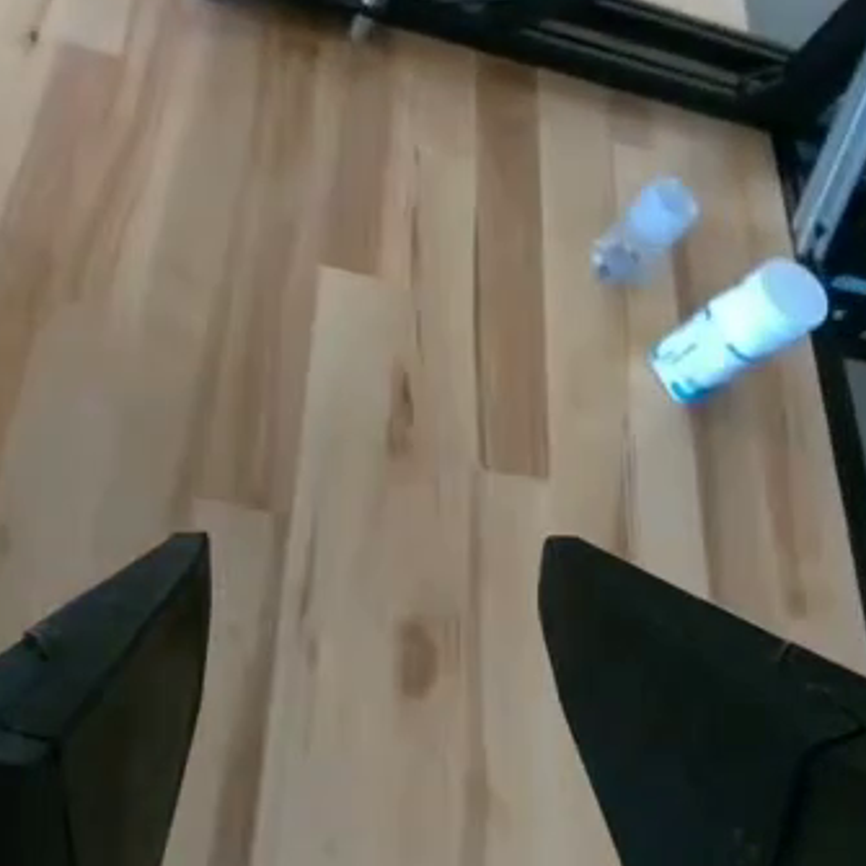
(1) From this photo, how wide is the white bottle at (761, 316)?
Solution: Approx. 3.6 centimeters.
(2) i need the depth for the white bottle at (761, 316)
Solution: Approx. 40.8 centimeters.
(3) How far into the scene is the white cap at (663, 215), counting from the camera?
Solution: Approx. 44.5 centimeters.
